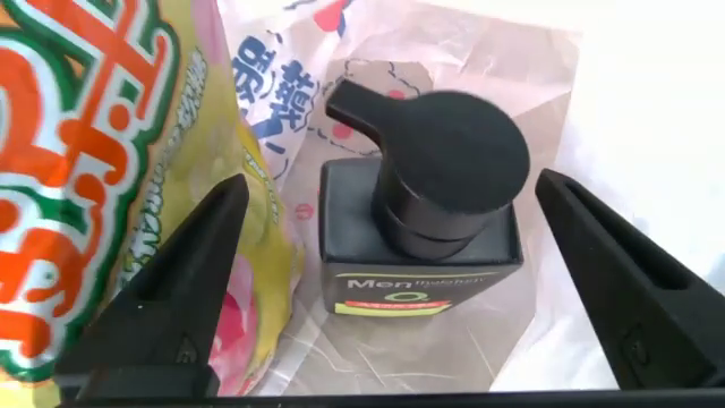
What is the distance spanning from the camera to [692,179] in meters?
0.248

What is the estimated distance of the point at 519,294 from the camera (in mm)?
208

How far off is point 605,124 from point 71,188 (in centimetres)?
31.0

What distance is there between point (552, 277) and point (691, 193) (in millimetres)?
126

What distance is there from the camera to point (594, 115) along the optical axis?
268 millimetres

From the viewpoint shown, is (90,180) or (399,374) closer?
(90,180)

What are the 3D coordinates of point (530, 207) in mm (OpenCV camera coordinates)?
(106, 2, 228)

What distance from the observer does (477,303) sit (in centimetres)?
21.0

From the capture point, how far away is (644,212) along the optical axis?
0.775 feet

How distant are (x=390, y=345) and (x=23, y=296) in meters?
0.167

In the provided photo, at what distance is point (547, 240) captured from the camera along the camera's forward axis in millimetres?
218

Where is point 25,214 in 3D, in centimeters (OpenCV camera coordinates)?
(-6.0, 0.2, 6.6)

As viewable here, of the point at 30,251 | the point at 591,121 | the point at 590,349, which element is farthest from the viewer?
the point at 591,121

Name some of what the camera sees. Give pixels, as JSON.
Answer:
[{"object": "black pump bottle", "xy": [421, 266]}]

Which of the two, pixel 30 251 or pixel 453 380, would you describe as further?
pixel 453 380

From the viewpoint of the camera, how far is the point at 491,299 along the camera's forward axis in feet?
0.686

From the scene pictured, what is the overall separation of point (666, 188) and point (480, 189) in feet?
0.786

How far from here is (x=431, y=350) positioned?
20.2cm
